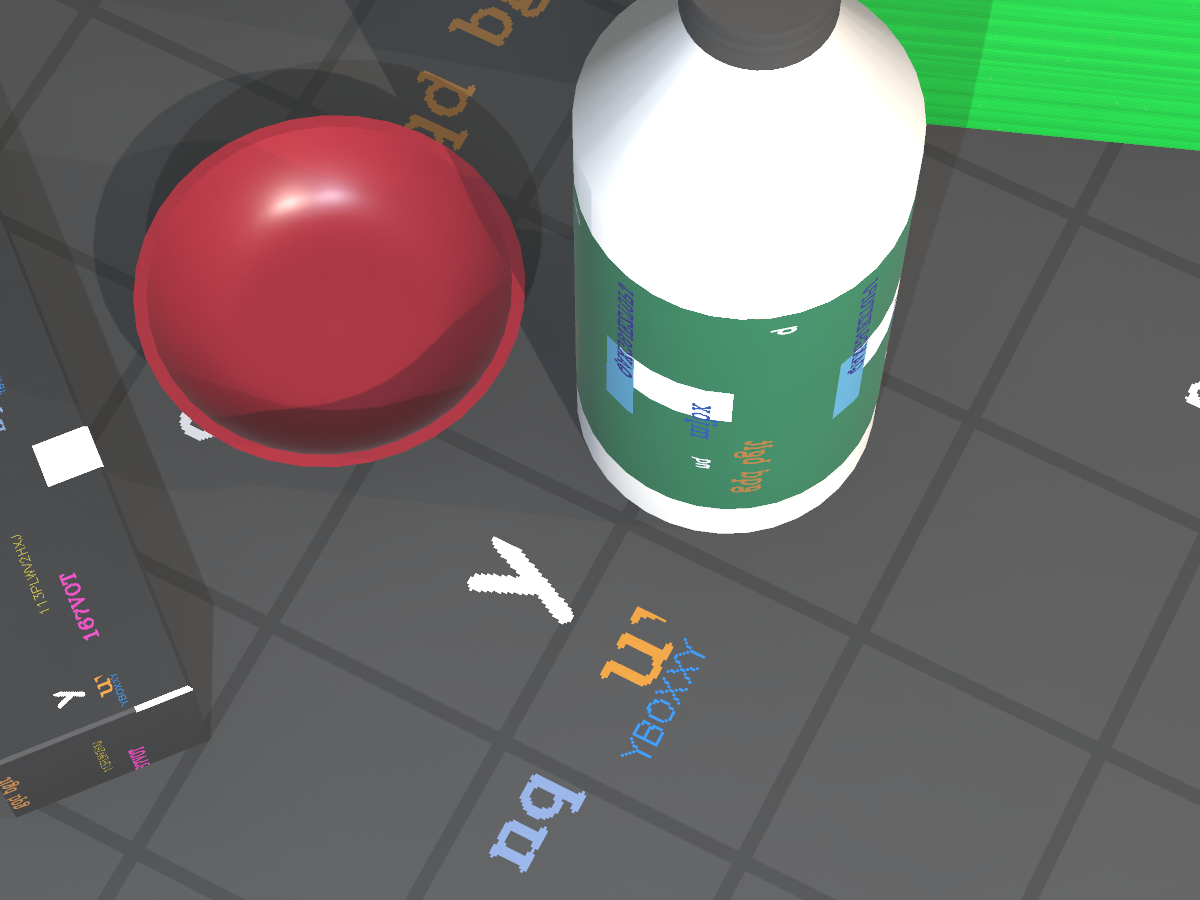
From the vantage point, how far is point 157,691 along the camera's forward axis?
0.706m

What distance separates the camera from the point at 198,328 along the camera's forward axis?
770 millimetres

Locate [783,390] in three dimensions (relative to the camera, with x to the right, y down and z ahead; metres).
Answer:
(0.038, -0.012, 0.689)

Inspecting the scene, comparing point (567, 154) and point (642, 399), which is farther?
point (567, 154)

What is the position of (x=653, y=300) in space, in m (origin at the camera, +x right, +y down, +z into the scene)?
(0.011, -0.030, 0.659)

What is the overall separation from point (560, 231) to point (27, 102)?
0.134 meters

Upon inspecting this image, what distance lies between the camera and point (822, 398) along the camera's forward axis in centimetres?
70.2

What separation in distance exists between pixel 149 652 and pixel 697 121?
179mm

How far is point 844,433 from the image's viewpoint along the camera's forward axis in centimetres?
73.2

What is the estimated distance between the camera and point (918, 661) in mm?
747

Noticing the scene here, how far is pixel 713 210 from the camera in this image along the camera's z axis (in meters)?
0.630

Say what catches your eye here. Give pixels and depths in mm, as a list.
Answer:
- bowl [329, 291]: 779 mm

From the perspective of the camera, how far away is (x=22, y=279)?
2.442ft

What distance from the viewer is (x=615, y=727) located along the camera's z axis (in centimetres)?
74.0

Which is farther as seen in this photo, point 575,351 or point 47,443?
point 575,351

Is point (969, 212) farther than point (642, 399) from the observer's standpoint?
Yes

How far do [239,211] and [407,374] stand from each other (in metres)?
0.056

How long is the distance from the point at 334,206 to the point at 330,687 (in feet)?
0.388
